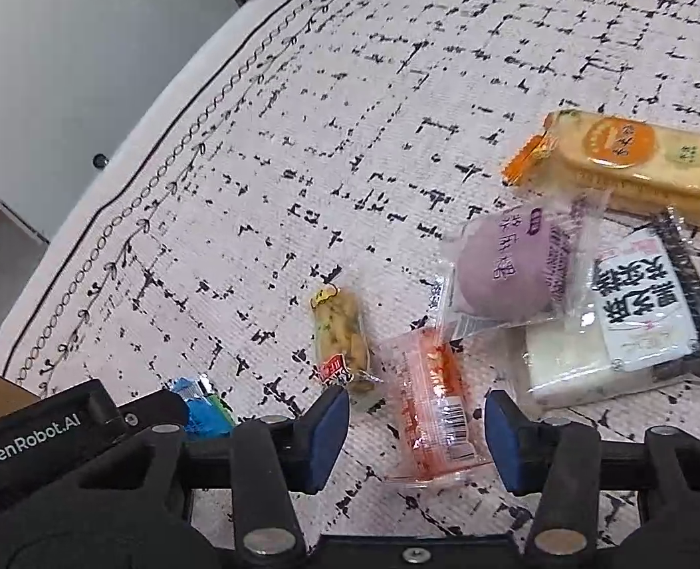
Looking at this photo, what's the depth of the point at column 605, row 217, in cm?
approx. 17.9 cm
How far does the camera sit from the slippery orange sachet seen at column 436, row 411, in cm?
approx. 16.0 cm
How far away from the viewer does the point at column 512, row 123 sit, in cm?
approx. 22.5 cm
